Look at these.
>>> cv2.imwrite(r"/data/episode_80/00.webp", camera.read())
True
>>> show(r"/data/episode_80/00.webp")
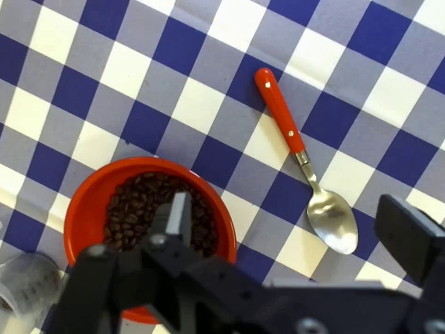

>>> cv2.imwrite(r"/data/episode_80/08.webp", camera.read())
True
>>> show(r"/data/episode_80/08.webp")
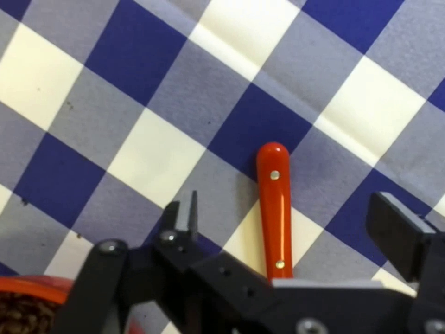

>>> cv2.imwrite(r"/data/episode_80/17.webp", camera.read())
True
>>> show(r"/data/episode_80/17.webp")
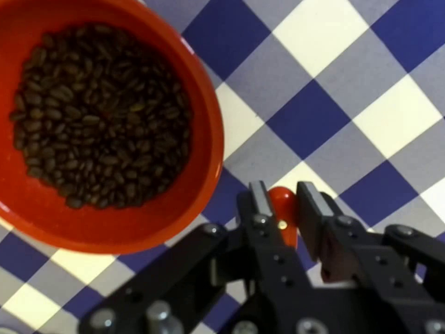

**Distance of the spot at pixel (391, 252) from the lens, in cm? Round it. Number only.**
10

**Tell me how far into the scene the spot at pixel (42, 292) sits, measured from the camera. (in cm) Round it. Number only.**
31

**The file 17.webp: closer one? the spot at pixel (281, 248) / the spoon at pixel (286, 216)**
spot at pixel (281, 248)

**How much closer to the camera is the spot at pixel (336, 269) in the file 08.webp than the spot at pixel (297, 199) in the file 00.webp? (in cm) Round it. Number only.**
15

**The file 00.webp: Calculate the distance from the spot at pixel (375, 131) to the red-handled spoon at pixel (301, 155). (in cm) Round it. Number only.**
7

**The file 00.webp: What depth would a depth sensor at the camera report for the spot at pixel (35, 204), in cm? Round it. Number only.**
38

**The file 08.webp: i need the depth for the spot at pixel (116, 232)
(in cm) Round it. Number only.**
20

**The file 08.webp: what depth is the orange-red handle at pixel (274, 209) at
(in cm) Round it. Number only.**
18

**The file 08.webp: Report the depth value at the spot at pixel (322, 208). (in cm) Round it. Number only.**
19

